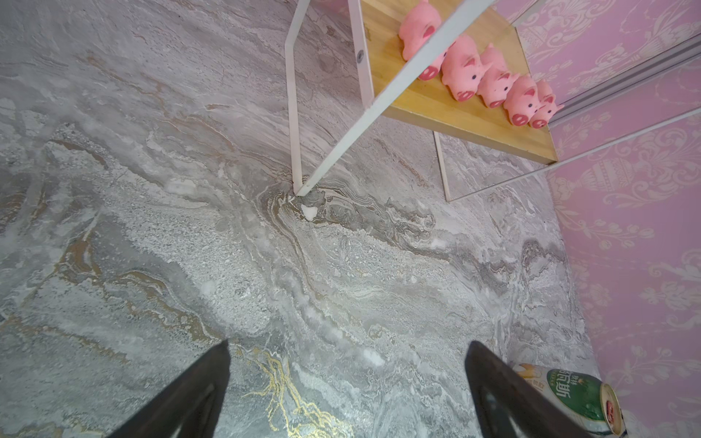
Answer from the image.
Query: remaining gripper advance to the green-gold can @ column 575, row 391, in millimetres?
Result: Around 134 mm
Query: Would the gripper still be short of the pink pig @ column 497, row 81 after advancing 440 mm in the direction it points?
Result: Nope
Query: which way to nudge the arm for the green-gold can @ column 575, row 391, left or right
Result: Right
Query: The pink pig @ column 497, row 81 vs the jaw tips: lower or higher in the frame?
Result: Higher
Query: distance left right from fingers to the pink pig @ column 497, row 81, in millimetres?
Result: Right by 133 mm
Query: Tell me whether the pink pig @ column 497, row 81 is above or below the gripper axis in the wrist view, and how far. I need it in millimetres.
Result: Up by 89 mm
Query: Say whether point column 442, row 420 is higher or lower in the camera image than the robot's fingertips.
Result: Lower
